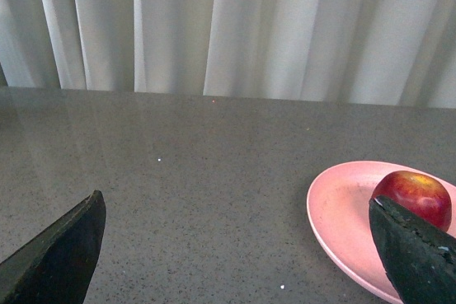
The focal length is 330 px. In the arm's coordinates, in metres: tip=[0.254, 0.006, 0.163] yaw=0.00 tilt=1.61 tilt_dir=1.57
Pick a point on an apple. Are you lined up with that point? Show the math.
Apple: pixel (417, 192)
Where the gripper would land if lowered straight down: below the image
Gap right in the image ≈ 0.228 m
Gap up in the image ≈ 0.204 m
Image right, in the arm's axes = (cos(yaw), sin(yaw)) = (cos(0.00), sin(0.00)) = (1.000, 0.000)
Image up, in the arm's axes = (-sin(yaw), cos(yaw)) = (0.000, 1.000)
Move = gap right × image right + gap up × image up = 0.228 × (1.000, 0.000) + 0.204 × (0.000, 1.000) = (0.228, 0.204) m
Goal = tip + move = (0.254, 0.006) + (0.228, 0.204) = (0.482, 0.210) m
Distance to move = √(0.228² + 0.204²) = 0.306 m
Lined up (within 0.02 m)? 0.306 ≥ 0.02, so no
